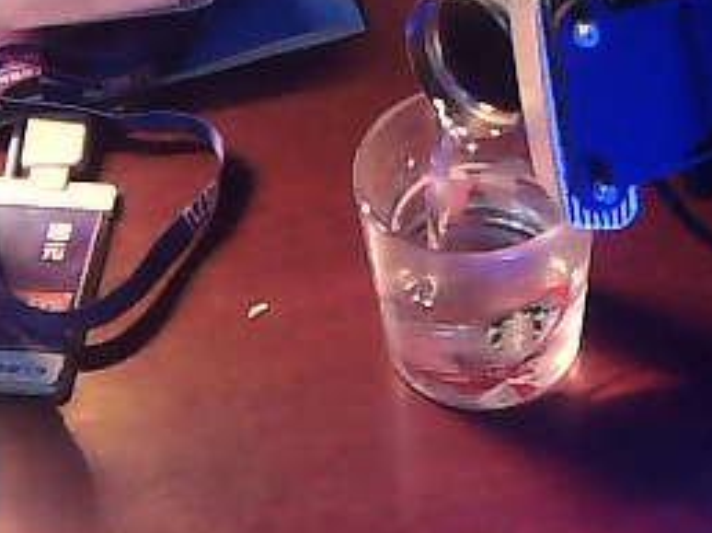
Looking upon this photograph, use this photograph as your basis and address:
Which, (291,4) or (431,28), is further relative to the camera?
(291,4)

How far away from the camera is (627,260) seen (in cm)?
48.2

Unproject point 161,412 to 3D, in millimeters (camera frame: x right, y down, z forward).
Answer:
(-70, 53, 458)

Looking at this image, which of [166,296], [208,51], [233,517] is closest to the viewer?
[233,517]

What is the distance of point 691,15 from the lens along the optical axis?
0.329 m

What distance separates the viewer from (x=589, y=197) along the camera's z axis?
0.341 m

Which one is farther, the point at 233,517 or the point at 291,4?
the point at 291,4

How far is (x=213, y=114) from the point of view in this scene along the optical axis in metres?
0.553

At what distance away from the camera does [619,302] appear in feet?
1.541

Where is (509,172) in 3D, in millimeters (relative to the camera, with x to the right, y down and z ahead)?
(51, -31, 416)

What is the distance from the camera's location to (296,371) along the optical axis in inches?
18.25

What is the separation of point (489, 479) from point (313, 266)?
0.386 ft

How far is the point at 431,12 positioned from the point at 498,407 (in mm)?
151

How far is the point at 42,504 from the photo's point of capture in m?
0.439

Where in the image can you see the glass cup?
(478, 288)

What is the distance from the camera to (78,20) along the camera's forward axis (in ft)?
1.809

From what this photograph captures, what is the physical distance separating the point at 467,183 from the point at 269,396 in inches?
4.33

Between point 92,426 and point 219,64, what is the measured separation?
0.185 m

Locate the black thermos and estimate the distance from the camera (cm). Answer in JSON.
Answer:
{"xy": [473, 34], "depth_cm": 36.1}
